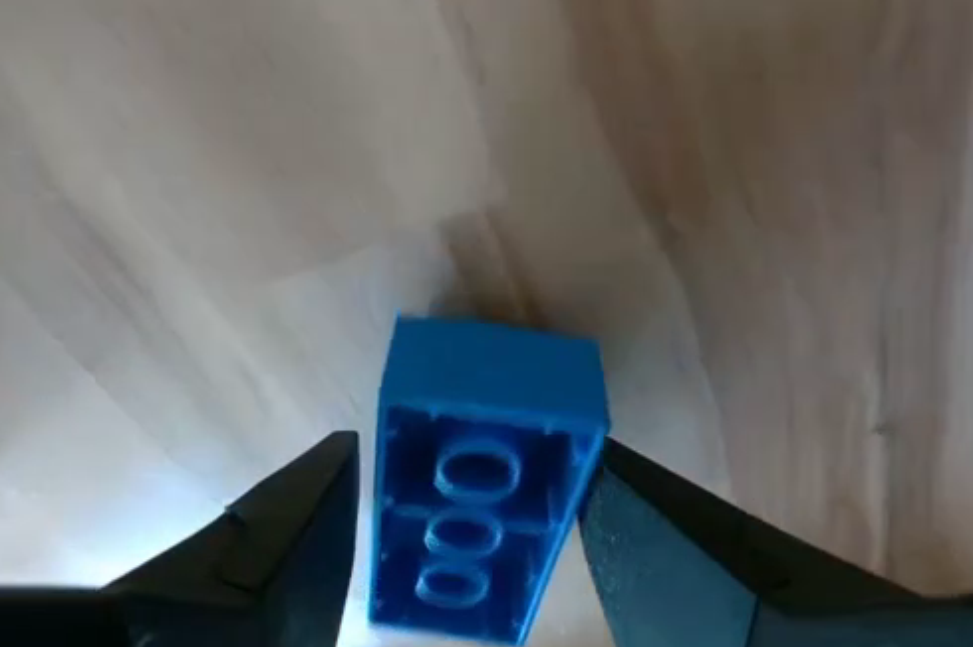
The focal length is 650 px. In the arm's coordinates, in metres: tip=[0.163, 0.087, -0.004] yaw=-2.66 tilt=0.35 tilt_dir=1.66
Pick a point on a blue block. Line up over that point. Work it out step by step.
Blue block: pixel (485, 477)
Where the gripper would land: (476, 464)
Offset right in the picture ~ 0.002 m
Offset up in the picture ~ 0.008 m, after correcting for the viewing angle (in raw pixels, the point is below the landing spot)
Picture right, in the arm's axes = (cos(yaw), sin(yaw)) = (cos(-2.66), sin(-2.66)) = (-0.886, -0.463)
Picture up, in the arm's axes = (-sin(yaw), cos(yaw)) = (0.463, -0.886)
Move = offset right * picture right + offset up * picture up = 0.002 * (-0.886, -0.463) + 0.008 * (0.463, -0.886) = (0.002, -0.008) m
Goal = tip + move = (0.163, 0.087) + (0.002, -0.008) = (0.165, 0.079) m
Length of the move = sqrt(0.002**2 + (-0.008)**2) = 0.008 m
Lined up to begin with (within 0.02 m)? 0.008 < 0.02, so yes
